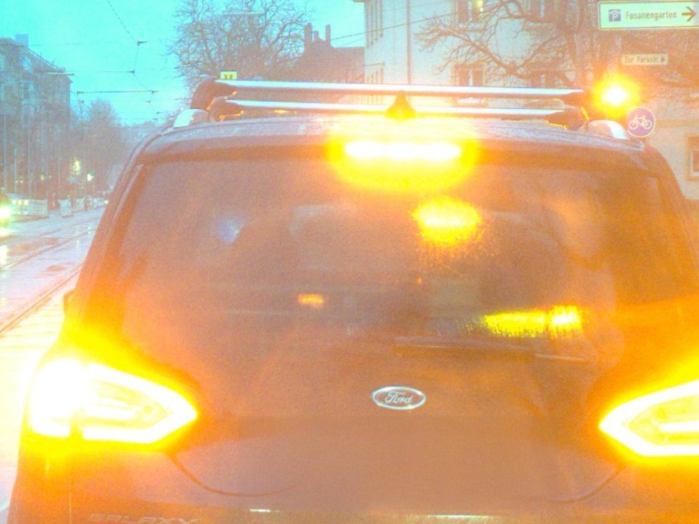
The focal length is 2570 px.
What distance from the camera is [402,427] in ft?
18.0

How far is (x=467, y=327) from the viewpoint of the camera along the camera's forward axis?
18.3ft

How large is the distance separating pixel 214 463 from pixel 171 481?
10 cm

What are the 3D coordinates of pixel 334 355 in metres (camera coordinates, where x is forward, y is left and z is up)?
(5.59, 0.03, -0.20)

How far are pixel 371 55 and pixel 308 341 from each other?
631mm

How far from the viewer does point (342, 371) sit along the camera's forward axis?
5.55m

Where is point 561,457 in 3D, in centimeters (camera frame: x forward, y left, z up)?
(552, -46, -42)

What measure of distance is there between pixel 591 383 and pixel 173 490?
92cm

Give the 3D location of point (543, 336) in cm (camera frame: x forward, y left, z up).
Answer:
(553, -42, -16)

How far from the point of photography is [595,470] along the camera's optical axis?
5591 mm

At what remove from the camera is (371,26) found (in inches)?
220

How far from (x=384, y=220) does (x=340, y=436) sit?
47 cm

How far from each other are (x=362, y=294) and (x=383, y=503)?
0.45m

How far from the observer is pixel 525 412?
5.51 m

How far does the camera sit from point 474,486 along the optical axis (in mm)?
5513

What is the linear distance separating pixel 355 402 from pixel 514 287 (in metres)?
0.42

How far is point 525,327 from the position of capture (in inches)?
218

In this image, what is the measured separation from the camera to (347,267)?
5.59 metres
